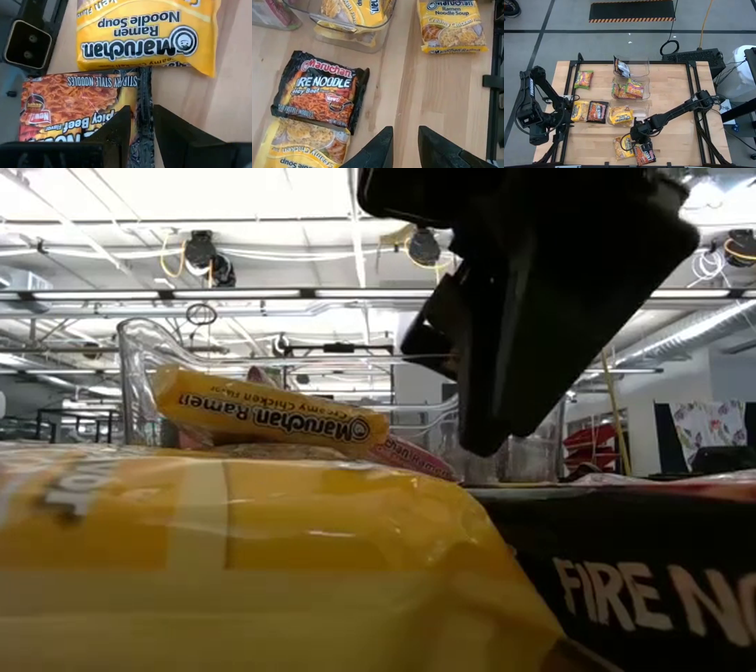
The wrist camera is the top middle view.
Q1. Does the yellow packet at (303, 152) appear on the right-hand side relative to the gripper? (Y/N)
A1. N

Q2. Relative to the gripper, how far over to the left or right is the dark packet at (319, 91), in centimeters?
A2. 13.1 centimeters to the left

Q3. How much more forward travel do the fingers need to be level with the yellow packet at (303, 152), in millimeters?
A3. 158 millimeters

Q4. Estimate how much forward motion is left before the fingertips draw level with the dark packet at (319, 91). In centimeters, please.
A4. 20.9 centimeters

